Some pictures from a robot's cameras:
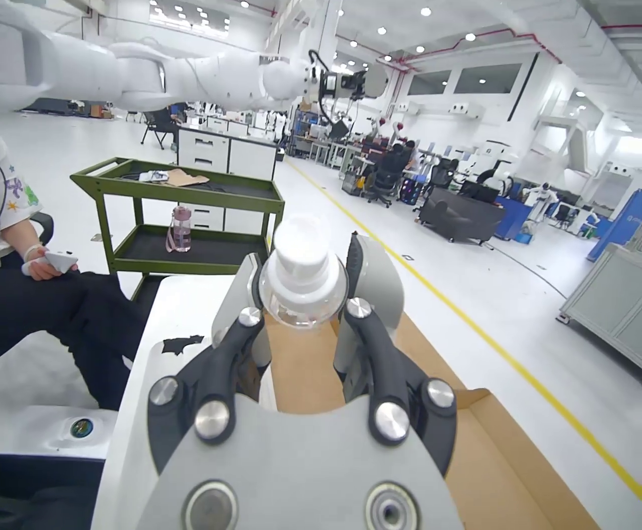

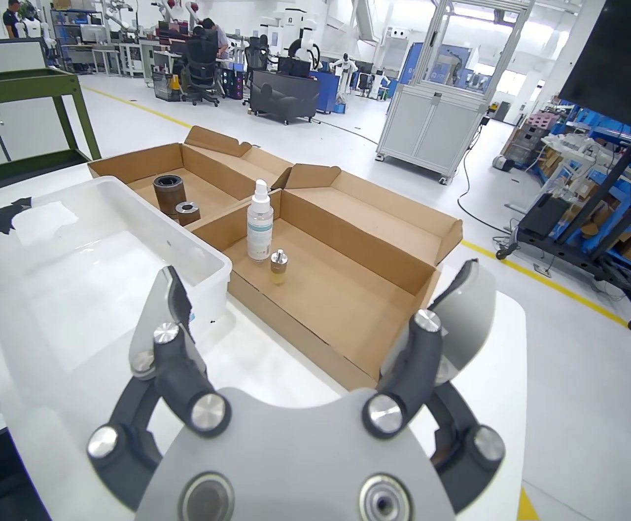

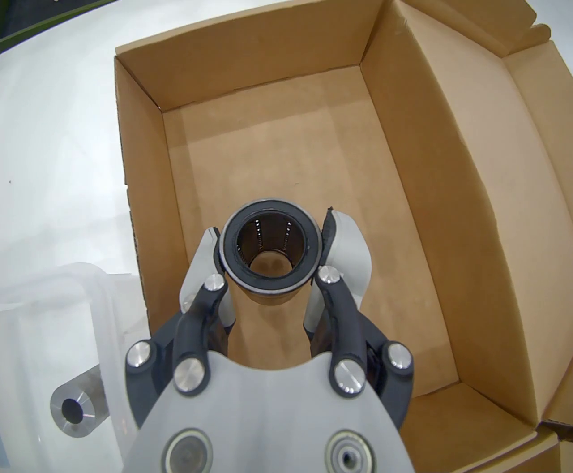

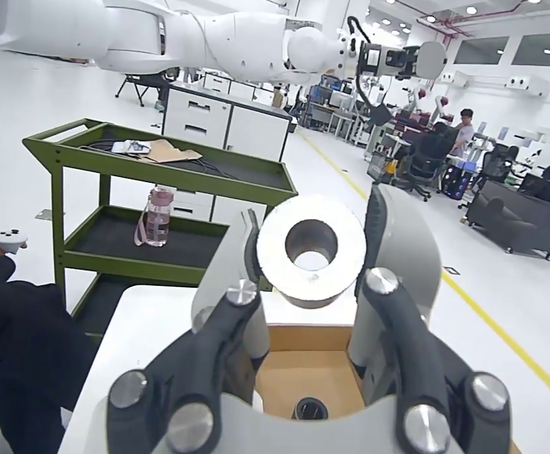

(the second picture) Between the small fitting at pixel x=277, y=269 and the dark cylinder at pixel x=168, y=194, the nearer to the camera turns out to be the small fitting.
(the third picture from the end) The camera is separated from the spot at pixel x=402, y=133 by 262 centimetres.
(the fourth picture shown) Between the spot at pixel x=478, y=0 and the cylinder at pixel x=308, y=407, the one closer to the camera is the cylinder at pixel x=308, y=407.
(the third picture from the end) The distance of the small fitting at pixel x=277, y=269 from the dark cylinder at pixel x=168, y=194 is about 25 centimetres.
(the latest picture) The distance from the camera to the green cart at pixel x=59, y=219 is 93 centimetres.
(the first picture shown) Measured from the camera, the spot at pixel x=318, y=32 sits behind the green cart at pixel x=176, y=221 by 283 centimetres.
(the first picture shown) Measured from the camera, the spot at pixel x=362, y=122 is 611 centimetres away.
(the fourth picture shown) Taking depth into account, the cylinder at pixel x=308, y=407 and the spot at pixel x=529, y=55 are 727 centimetres apart.
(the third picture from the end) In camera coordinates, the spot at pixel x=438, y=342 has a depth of 8 centimetres.
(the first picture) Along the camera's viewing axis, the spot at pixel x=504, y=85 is 462 centimetres out.
